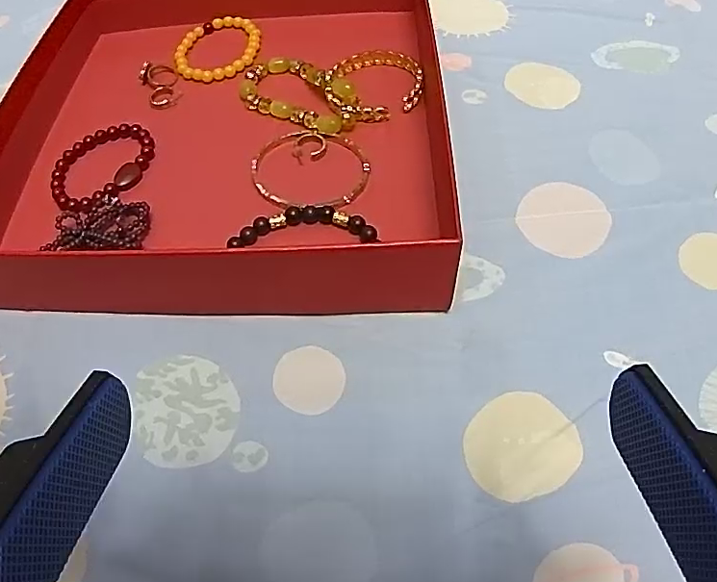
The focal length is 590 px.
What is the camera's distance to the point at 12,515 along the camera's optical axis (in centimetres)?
6.8

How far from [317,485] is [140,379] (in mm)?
89

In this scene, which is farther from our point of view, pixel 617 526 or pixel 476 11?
pixel 476 11

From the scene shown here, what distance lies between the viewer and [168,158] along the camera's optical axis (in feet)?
1.033

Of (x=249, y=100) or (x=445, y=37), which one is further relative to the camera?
(x=445, y=37)

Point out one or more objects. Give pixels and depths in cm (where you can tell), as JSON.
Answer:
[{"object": "red box", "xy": [214, 283], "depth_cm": 23.7}, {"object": "bracelets", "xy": [214, 51]}]

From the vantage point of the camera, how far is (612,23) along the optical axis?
1.231 feet

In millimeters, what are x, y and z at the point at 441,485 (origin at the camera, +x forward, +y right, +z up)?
(217, 31, -74)

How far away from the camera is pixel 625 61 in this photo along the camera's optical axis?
350 mm

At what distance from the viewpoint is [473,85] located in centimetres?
33.8

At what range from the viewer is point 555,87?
336mm

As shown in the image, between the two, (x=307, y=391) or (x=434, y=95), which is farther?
(x=434, y=95)

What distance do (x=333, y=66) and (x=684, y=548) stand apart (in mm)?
320

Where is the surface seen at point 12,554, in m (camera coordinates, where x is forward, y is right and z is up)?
(0.065, -0.046, -0.037)

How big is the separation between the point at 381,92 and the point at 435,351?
16.6 centimetres

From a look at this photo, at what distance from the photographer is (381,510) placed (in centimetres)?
21.4

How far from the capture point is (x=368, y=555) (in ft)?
0.670

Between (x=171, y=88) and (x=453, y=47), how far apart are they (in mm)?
183
